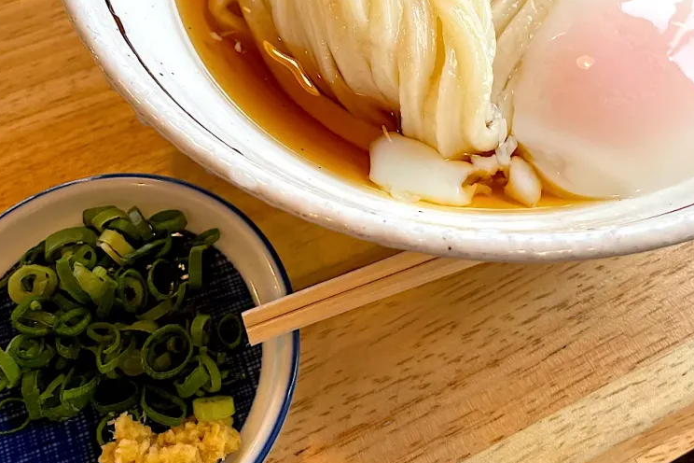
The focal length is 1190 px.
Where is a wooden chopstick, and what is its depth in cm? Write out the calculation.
Location: (348, 294)
Edge pixels: (245, 325), (479, 262)
Size in pixels = √((479 - 245)² + (325 - 262)²) = 242 px
True size ≈ 5.6 cm
Distance from the camera = focal length × true size / size in pixels = 1190 × 5.6 / 242 = 27.5 cm
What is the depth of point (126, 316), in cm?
28.5
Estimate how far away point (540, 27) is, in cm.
30.6
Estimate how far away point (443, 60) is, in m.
0.29
